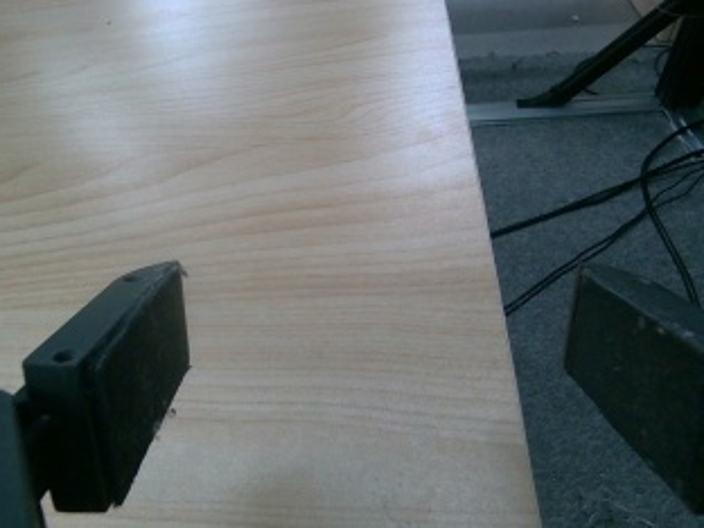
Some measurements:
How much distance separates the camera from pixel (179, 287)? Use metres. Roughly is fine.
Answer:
0.10 m
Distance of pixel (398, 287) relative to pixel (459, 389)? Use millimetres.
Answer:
38 mm
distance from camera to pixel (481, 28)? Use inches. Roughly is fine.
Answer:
66 in
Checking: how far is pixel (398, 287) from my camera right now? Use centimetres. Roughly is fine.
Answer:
16 cm
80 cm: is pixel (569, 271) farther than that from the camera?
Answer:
yes
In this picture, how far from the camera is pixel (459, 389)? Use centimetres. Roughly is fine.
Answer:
13 cm
